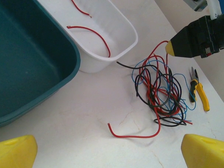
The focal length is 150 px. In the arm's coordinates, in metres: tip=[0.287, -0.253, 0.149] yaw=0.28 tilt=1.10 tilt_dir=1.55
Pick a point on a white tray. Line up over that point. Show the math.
White tray: pixel (134, 37)
Going straight down, the gripper lands at: (58, 161)
Gap right in the picture ≈ 0.102 m
Gap up in the picture ≈ 0.237 m
Picture right, in the arm's axes = (cos(yaw), sin(yaw)) = (cos(0.28), sin(0.28)) = (0.961, 0.276)
Picture up, in the arm's axes = (-sin(yaw), cos(yaw)) = (-0.276, 0.961)
Move = gap right * picture right + gap up * picture up = 0.102 * (0.961, 0.276) + 0.237 * (-0.276, 0.961) = (0.033, 0.256) m
Target = tip + move = (0.287, -0.253) + (0.033, 0.256) = (0.320, 0.003) m
Length of the move = sqrt(0.033^2 + 0.256^2) = 0.258 m
Lined up already (within 0.02 m)? 0.258 >= 0.02, so no
